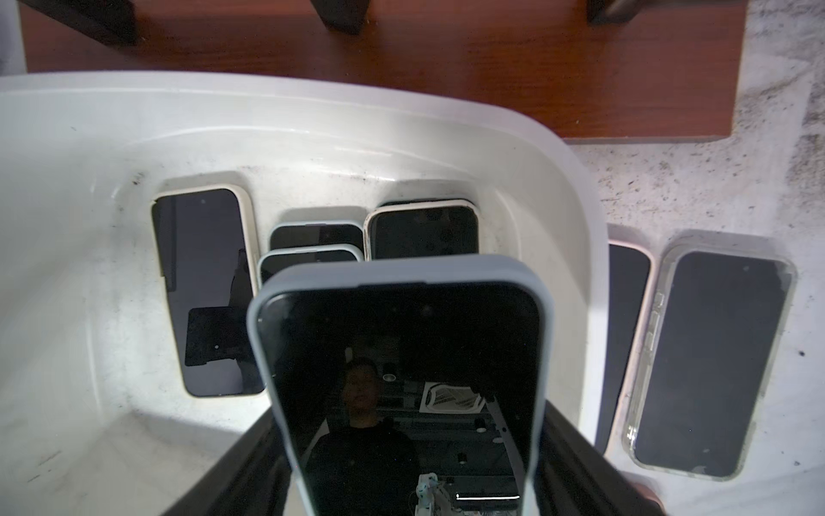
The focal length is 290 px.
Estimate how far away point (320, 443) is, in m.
0.090
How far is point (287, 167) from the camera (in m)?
0.212
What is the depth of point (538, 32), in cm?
17.8
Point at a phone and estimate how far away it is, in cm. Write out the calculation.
Pixel: (202, 219)
Opposite edges: (197, 188), (230, 394)
Apparent size = √((230 - 197)² + (394 - 188)²) = 209 px
Actual size ≈ 15.0 cm
Distance = focal length · actual size / apparent size = 290 · 15.0 / 209 = 20.8 cm
